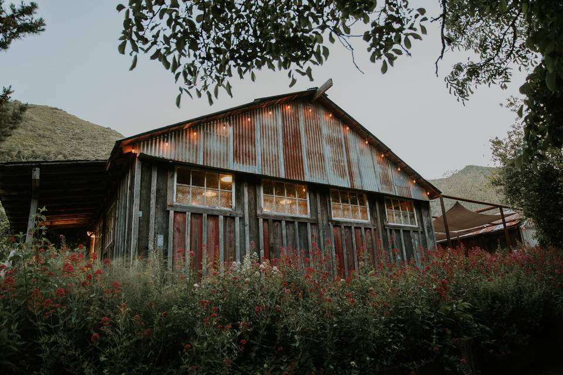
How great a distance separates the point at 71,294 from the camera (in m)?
2.87

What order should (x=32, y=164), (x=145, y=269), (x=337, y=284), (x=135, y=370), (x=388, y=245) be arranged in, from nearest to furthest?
(x=135, y=370)
(x=337, y=284)
(x=145, y=269)
(x=32, y=164)
(x=388, y=245)

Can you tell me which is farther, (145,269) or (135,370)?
(145,269)

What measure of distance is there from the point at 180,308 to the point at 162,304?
0.18 metres

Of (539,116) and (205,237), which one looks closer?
(539,116)

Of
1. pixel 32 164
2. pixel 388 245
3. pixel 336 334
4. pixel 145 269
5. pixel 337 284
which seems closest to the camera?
pixel 336 334

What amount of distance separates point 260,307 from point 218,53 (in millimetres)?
2630

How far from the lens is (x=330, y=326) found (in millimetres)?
3279

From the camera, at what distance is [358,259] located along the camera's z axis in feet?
30.2

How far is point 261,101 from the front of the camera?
8.68m

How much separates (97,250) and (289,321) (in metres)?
10.8

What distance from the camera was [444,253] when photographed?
631 centimetres

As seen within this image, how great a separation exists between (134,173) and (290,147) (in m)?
3.98

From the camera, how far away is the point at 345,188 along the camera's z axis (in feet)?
31.9

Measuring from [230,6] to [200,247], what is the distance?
4.94m

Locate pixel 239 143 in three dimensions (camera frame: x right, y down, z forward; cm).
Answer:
(-103, -109, 816)

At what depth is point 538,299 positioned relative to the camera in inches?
194

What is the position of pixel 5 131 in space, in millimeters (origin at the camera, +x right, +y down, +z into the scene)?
(-8911, -1809, 10758)

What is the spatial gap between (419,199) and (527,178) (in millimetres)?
3293

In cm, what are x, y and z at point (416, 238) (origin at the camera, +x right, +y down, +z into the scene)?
(443, 166, 1091)

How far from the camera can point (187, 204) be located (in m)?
7.23

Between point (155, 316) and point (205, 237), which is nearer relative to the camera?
point (155, 316)

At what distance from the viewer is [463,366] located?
3557 mm
